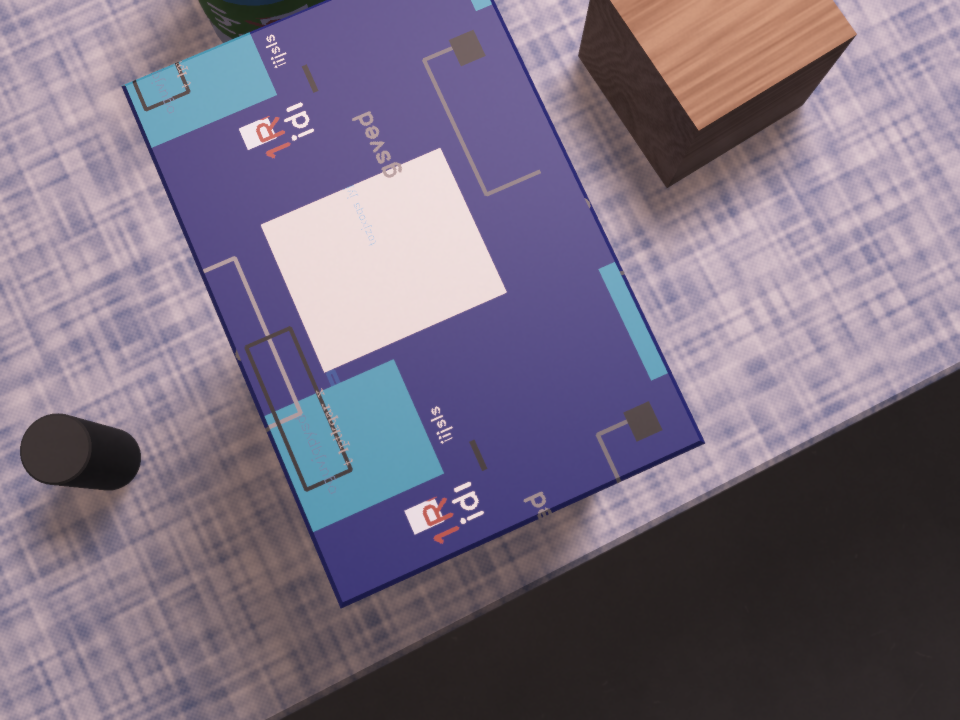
Which of the spot at pixel [901, 270] or the spot at pixel [277, 100] is the shorter distance from the camera?
The spot at pixel [277, 100]
Which sits closer to the camera, the spot at pixel [108, 485] or the spot at pixel [277, 445], in this frame?
The spot at pixel [277, 445]
Out of the spot at pixel [367, 534] and the cylinder seen at [79, 453], which one is the farther away?
The cylinder seen at [79, 453]
